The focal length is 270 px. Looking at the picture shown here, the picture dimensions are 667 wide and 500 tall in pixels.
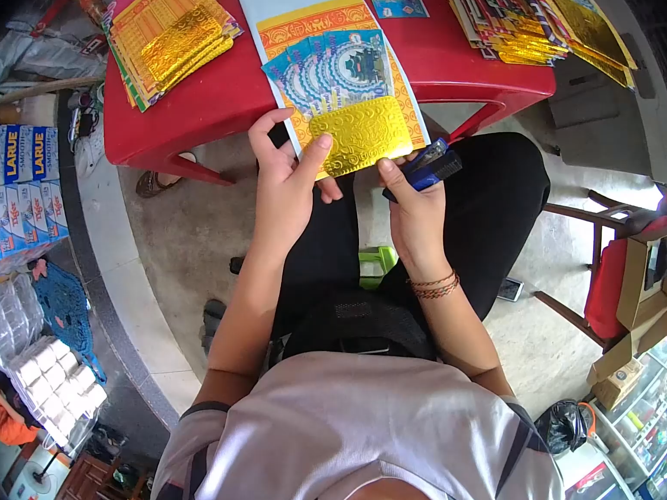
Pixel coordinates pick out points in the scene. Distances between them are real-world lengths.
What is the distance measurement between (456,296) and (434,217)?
97mm

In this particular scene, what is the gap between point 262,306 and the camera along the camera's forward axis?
10.82 inches

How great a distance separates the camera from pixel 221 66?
0.222 m

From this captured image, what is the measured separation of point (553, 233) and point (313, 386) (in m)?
1.054

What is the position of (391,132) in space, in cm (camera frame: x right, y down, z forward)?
(5.8, -11.9, 24.7)

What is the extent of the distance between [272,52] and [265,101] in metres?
0.060

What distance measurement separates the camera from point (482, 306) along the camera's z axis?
1.135 feet

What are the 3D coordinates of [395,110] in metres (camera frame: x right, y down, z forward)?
(0.062, -0.142, 0.239)

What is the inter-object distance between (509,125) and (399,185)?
0.757 meters

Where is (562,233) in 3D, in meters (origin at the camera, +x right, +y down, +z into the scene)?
(0.908, -0.079, 0.769)

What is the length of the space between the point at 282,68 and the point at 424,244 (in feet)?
0.783

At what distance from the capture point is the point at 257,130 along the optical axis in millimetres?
226

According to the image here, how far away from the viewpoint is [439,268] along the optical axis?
0.277 meters

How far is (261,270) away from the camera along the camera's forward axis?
25.3 cm

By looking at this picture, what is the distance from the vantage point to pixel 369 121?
0.244 m

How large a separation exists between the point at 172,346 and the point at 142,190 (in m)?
0.613

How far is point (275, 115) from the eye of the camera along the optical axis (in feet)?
0.761

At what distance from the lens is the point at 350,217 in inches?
14.94
